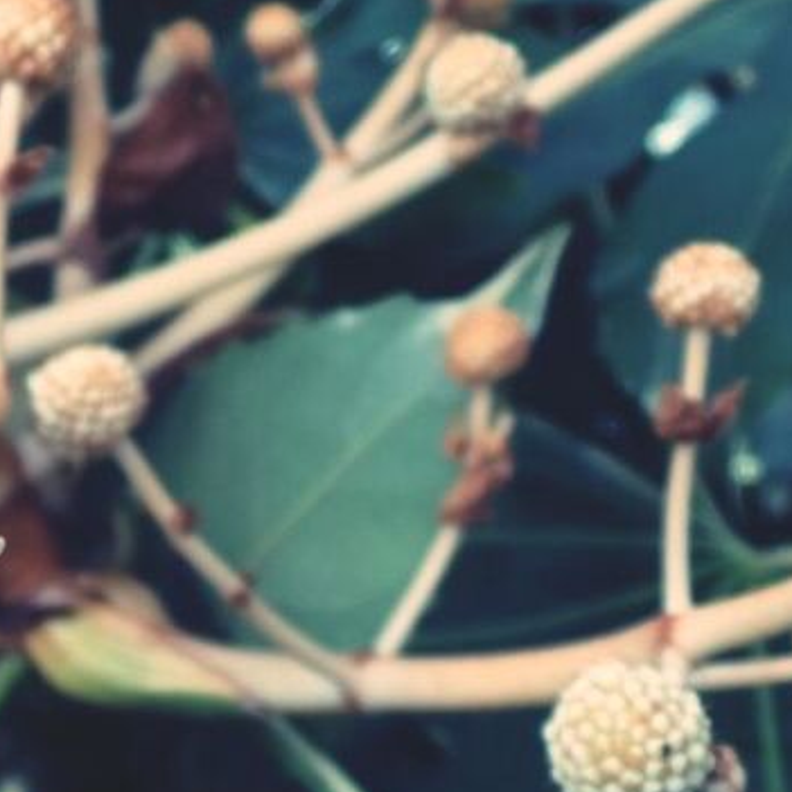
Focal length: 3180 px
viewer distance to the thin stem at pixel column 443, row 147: 15 cm.
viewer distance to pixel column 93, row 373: 15 cm.
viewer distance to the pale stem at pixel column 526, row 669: 15 cm.
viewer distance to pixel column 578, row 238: 16 cm.
